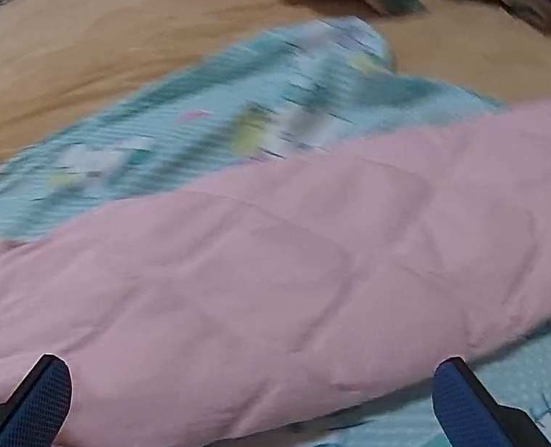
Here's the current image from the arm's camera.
Q: Checking: how far is the surface at (442,396) from the surface at (185,146)? Write numbers in words.
A: Thirty-two centimetres
Q: Checking: how far is the surface at (530,209) from the surface at (270,251)? Write numbers in words.
A: Sixteen centimetres
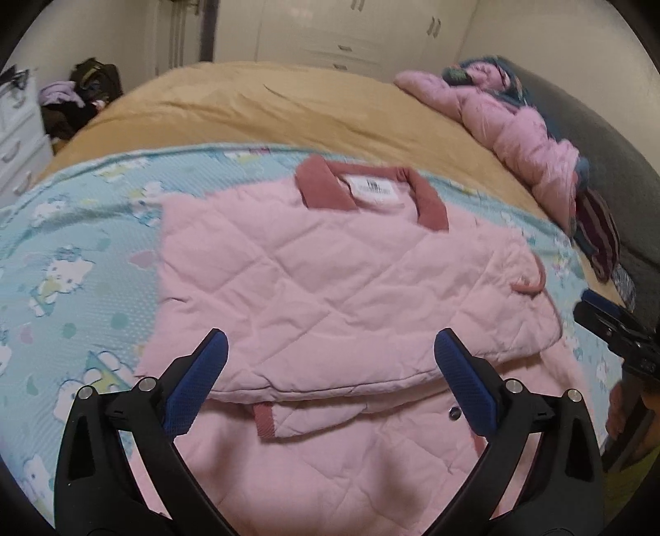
Q: Checking: how far is the surface at (353,71) from the surface at (411,235)? Write numbers in words.
A: Two hundred fifty-two centimetres
Q: Checking: how far is the surface at (145,303) from the surface at (364,266)? Write numbers in words.
A: Twenty-two centimetres
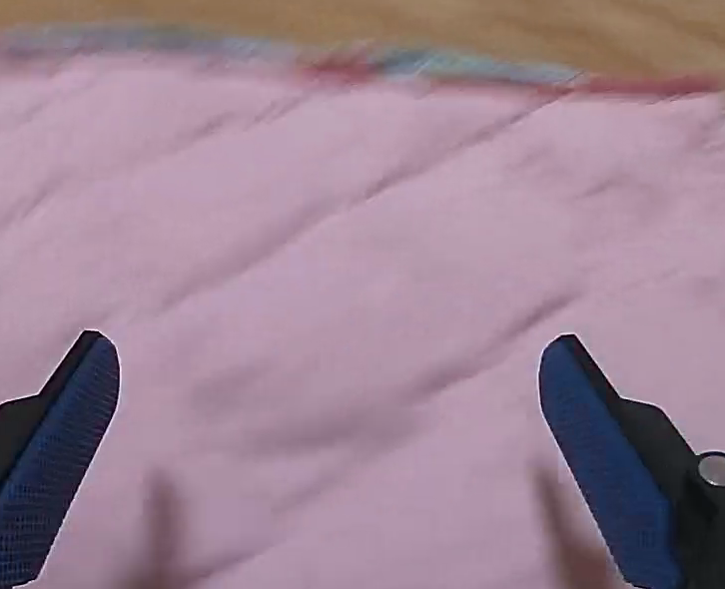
Q: Checking: how far is the surface at (490,398) from the surface at (251,338)? Write numbers in words.
A: Eight centimetres
Q: Checking: how far is the surface at (355,441) from the surface at (281,395)? Write numbers in words.
A: Three centimetres
